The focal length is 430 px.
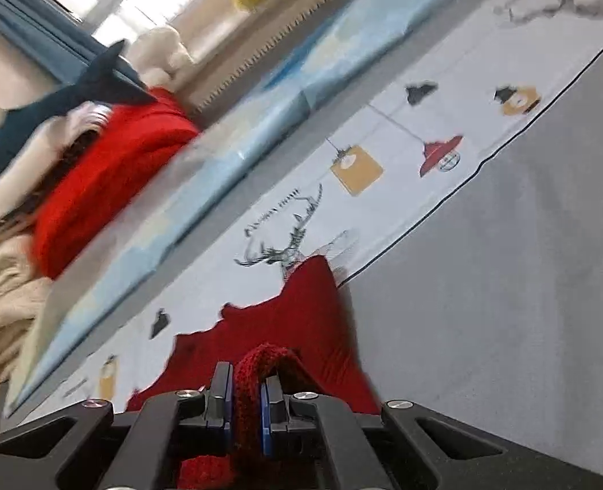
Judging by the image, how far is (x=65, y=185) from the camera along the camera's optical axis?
1015 millimetres

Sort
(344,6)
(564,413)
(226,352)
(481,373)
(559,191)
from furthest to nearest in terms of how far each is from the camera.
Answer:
(344,6) → (226,352) → (559,191) → (481,373) → (564,413)

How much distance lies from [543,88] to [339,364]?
0.43 metres

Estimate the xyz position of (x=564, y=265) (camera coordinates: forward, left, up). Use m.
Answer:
(0.330, -0.236, -0.014)

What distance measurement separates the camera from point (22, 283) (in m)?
1.09

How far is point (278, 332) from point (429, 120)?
36.6 centimetres

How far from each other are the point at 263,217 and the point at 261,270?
122 mm

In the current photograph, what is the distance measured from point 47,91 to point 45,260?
1.07 m

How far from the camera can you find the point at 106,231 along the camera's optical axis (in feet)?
3.38

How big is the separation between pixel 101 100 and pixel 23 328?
2.433 feet

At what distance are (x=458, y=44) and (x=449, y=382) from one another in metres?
0.57

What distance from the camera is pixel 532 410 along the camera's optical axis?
278 millimetres

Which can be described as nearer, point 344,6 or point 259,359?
point 259,359

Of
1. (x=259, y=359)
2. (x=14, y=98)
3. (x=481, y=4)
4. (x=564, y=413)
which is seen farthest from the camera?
(x=14, y=98)

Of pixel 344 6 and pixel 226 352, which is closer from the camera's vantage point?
pixel 226 352

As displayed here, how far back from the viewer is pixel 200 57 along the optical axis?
1.33 m

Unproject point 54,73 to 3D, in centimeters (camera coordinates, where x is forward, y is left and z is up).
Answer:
(168.8, 115.0, 85.2)

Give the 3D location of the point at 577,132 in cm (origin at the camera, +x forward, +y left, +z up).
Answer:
(39.5, -31.1, 12.8)

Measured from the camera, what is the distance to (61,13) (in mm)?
1649

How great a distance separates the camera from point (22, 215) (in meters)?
1.06

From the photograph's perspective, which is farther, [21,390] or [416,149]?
[21,390]

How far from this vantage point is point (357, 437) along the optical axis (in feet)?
0.25

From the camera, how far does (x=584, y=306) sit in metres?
0.29
